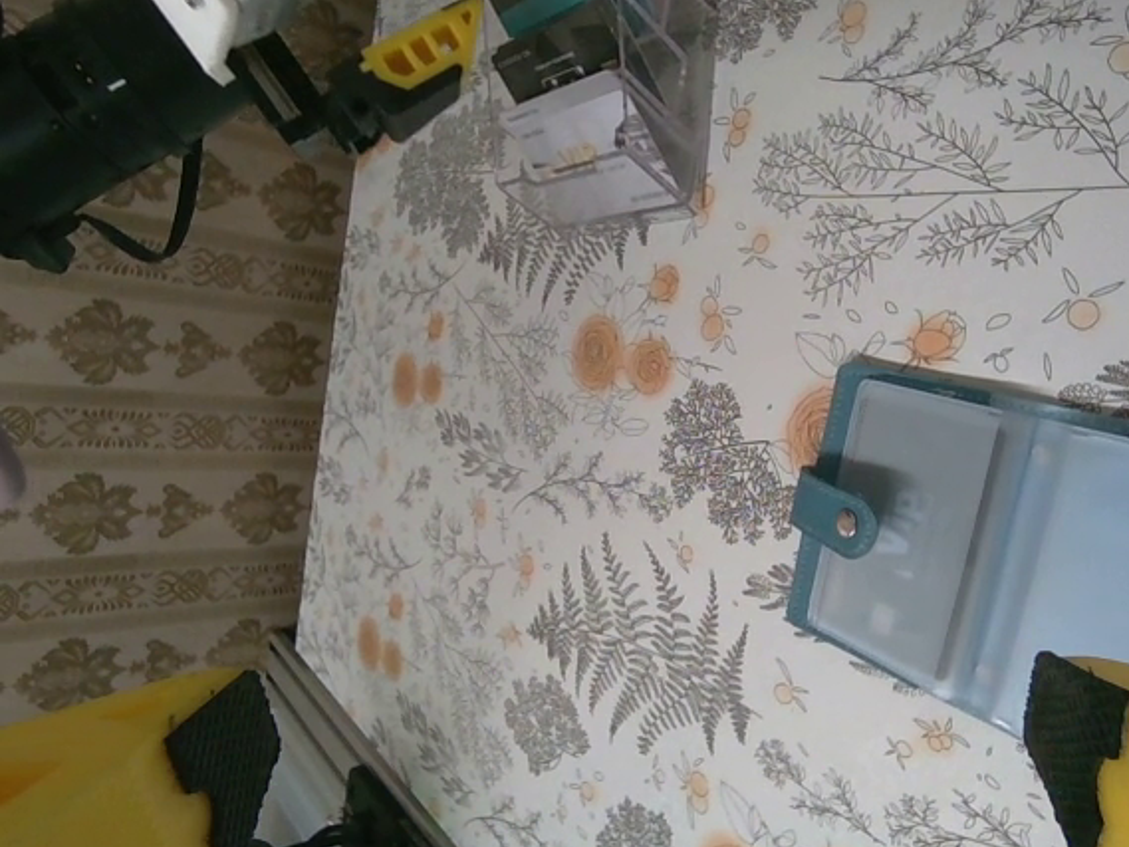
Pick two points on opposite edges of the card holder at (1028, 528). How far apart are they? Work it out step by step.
True size ≈ 10.0 cm
Edge pixels: (1001, 724), (1074, 411)
Apparent size = sqrt((1074 - 1001)^2 + (724 - 411)^2) = 321 px
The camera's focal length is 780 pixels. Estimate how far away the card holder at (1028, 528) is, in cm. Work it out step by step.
Depth = focal length * true size / apparent size = 780 * 10.0 / 321 = 24.3 cm
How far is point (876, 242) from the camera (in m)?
0.289
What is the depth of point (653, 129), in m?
0.344
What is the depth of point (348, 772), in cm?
59.7
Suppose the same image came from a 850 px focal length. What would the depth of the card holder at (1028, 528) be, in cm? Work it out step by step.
Depth = focal length * true size / apparent size = 850 * 10.0 / 321 = 26.5 cm
